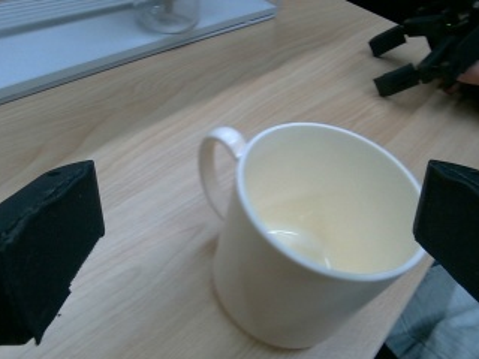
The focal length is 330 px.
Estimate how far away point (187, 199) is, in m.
0.227
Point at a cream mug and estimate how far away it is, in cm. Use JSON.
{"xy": [318, 246], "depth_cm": 20.9}
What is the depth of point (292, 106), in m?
0.321
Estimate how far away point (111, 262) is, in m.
0.189
